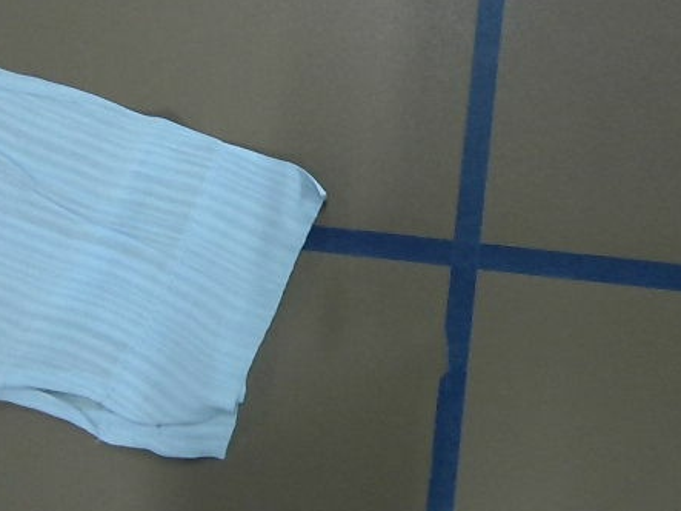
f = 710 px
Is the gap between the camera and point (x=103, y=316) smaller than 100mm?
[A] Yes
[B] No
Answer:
[B]
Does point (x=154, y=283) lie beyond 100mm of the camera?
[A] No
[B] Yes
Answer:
[B]
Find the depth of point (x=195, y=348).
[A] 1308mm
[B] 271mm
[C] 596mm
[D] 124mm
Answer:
[B]
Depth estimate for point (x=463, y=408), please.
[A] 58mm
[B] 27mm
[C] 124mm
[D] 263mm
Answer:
[D]
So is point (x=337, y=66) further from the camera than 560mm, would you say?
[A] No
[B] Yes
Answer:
[A]
